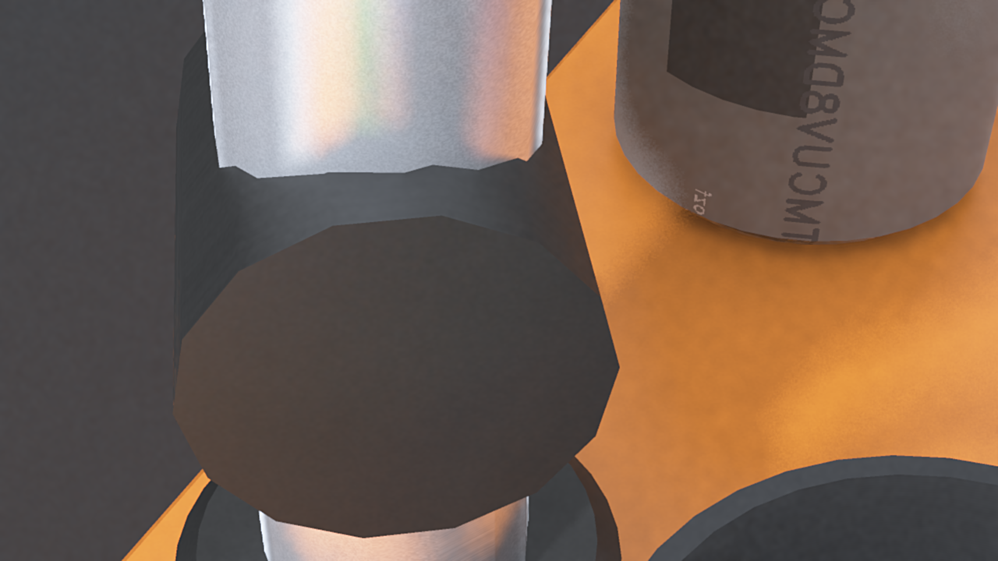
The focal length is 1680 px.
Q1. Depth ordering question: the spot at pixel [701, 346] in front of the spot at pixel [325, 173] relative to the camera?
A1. Nope.

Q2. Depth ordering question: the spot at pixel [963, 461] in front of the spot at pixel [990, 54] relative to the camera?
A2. Yep.

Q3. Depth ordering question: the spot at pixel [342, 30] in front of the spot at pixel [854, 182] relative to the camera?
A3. Yep.

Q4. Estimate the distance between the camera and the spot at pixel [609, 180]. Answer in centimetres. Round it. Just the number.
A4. 39

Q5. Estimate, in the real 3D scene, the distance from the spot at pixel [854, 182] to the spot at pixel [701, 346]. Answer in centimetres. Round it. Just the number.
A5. 5

